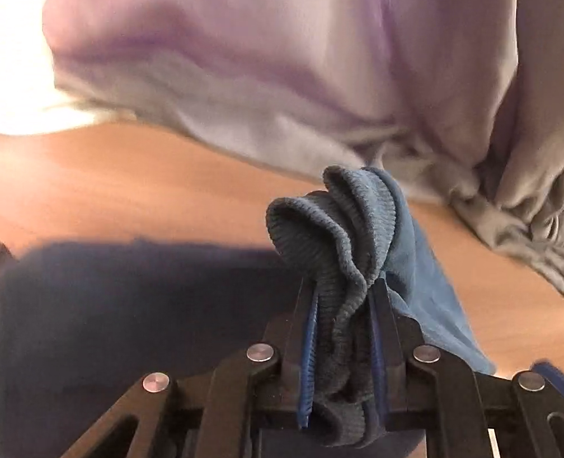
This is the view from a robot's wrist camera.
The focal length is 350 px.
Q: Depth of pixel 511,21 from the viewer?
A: 18.7 centimetres
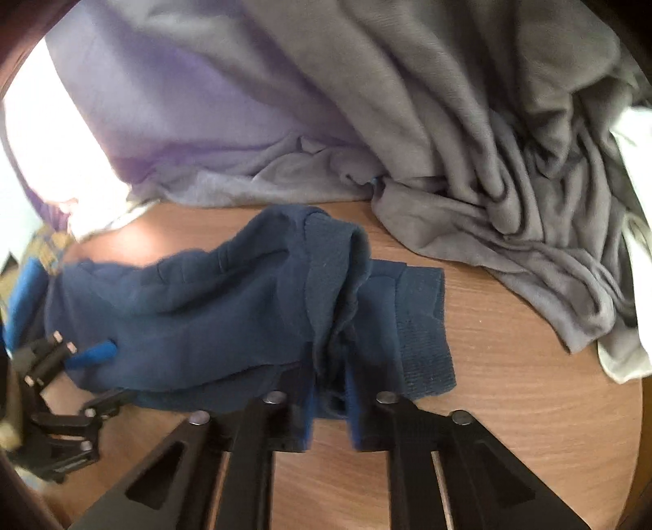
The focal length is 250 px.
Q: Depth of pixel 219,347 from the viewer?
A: 15.5 centimetres
